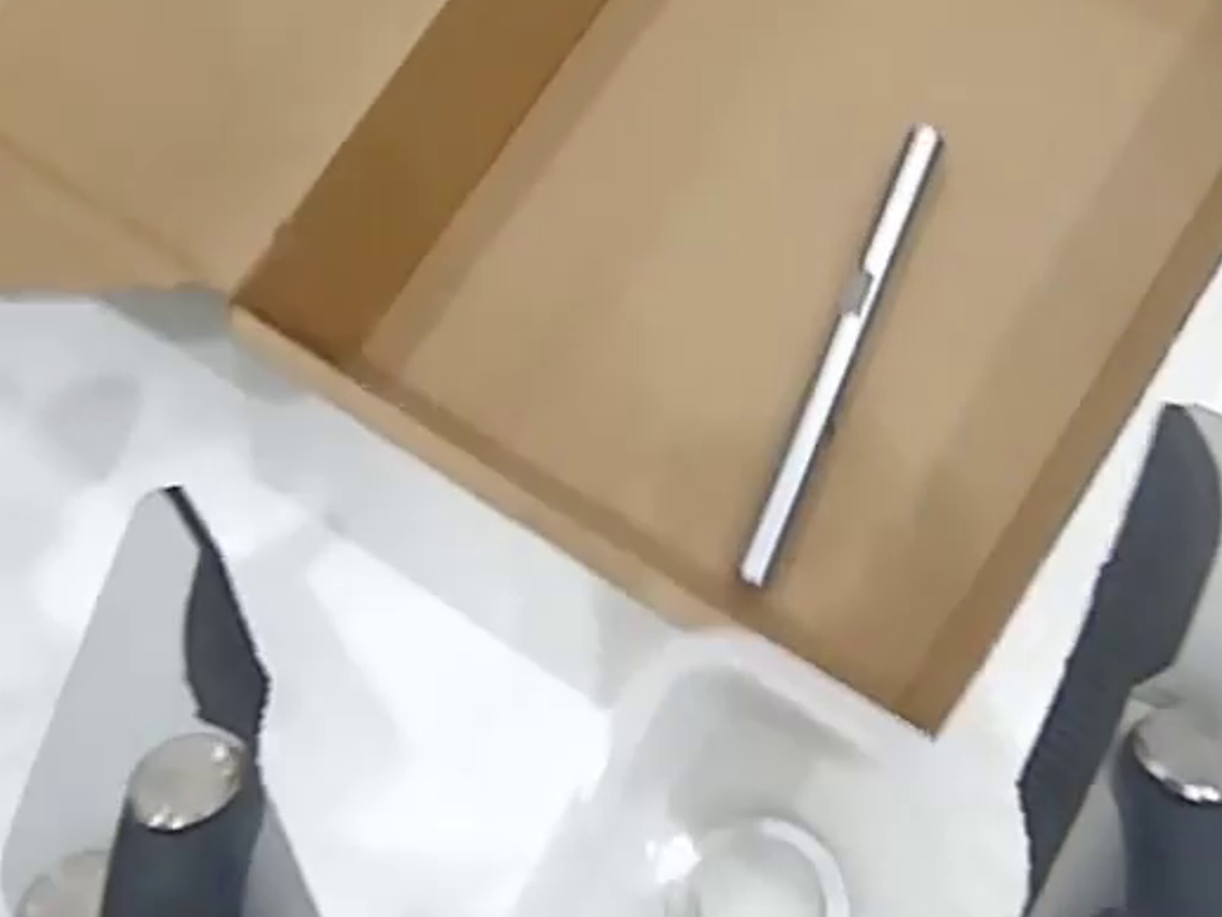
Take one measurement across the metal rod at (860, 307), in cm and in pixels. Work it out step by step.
Real span ≈ 15.2 cm
Edge pixels: (750, 588), (931, 128)
Span in pixels = √((931 - 750)² + (588 - 128)²) = 494 px
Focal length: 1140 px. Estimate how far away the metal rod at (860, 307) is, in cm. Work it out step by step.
Depth = focal length × real span / span in pixels = 1140 × 15.2 / 494 = 35.1 cm
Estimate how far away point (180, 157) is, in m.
0.33
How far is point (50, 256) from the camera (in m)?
0.29
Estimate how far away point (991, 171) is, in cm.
36.3
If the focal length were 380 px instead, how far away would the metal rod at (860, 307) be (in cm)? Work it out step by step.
Depth = focal length × real span / span in pixels = 380 × 15.2 / 494 = 11.7 cm
